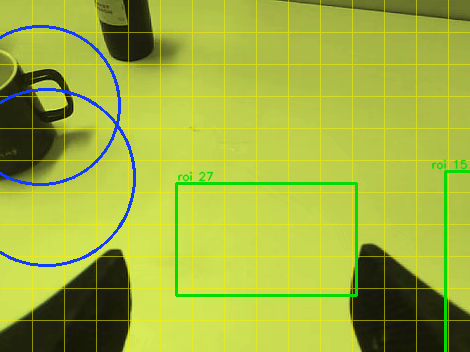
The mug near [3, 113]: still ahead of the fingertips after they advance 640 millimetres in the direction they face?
no
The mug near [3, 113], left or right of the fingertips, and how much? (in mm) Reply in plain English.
It comes to 195 millimetres to the left.
